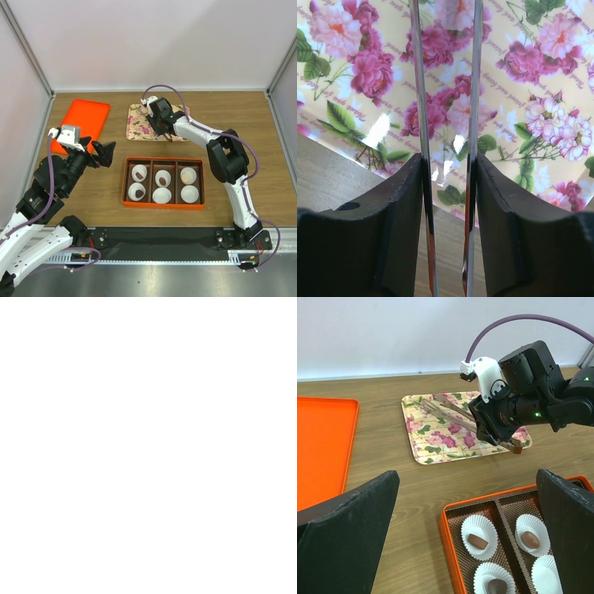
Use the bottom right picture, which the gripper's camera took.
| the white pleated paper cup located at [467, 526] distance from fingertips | 12 inches |
